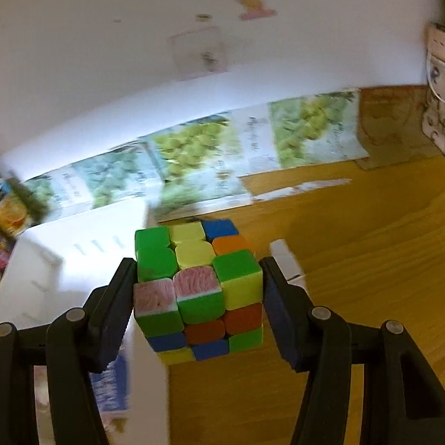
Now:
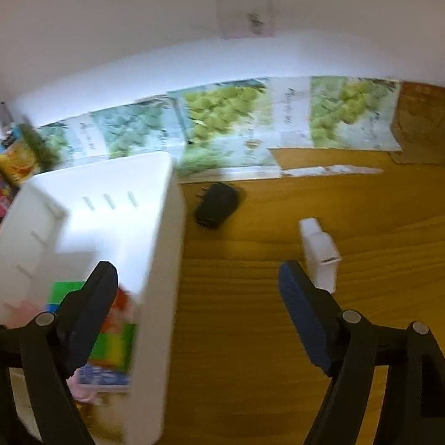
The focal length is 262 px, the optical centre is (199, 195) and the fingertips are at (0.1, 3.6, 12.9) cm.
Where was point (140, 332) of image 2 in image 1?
[132, 367]
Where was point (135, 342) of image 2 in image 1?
[129, 376]
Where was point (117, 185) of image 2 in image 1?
[102, 230]
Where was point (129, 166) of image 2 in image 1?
[110, 214]
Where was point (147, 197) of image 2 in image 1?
[129, 239]
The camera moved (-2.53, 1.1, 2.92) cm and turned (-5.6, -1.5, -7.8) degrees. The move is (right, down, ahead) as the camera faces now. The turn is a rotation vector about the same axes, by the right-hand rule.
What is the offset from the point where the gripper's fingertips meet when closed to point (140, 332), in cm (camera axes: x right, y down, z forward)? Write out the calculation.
Match in image 1: (132, 367)
Lens distortion: too large to triangulate
Estimated depth: about 17.4 cm
Right of the camera: about -4.4 cm
Down from the camera: about 10.2 cm
From the fingertips = (right, down, depth) - fingertips = (-4.4, 10.2, 17.4) - (0.1, 3.6, 12.9) = (-4.5, 6.6, 4.5) cm
Between the fingers? no
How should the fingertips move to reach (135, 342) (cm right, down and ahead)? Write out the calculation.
Match in image 1: (129, 376)
Lens distortion: too large to triangulate
Estimated depth: about 16.0 cm
Right of the camera: about -4.5 cm
Down from the camera: about 10.4 cm
From the fingertips = (right, down, depth) - fingertips = (-4.5, 10.4, 16.0) - (0.1, 3.6, 12.9) = (-4.6, 6.8, 3.1) cm
Between the fingers? no
